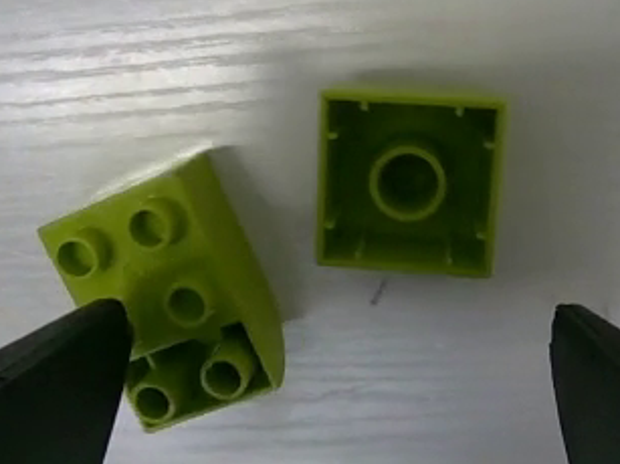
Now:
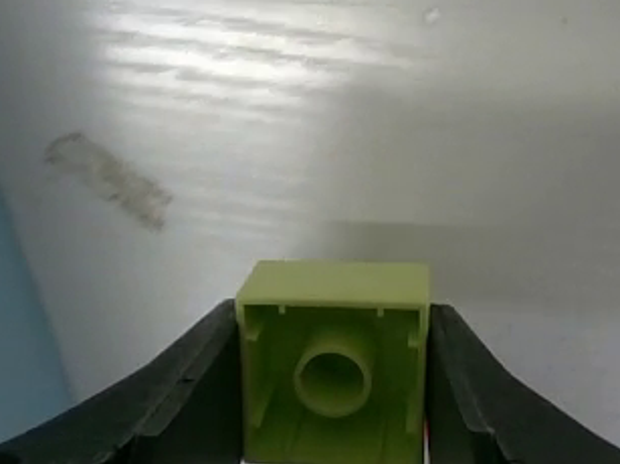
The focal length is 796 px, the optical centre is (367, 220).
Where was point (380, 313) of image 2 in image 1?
moved
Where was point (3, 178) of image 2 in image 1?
out of view
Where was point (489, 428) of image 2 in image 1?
on the gripper
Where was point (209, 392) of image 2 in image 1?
on the gripper
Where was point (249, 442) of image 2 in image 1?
on the gripper
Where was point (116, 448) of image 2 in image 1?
on the gripper
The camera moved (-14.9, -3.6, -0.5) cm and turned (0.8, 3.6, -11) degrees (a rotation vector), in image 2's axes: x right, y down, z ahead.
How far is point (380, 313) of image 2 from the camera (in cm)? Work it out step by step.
In image 1: it moved, so can't triangulate
Estimated depth ≈ 12.8 cm
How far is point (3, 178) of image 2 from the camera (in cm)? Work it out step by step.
In image 1: out of view, so can't triangulate
Estimated depth ≈ 18.0 cm
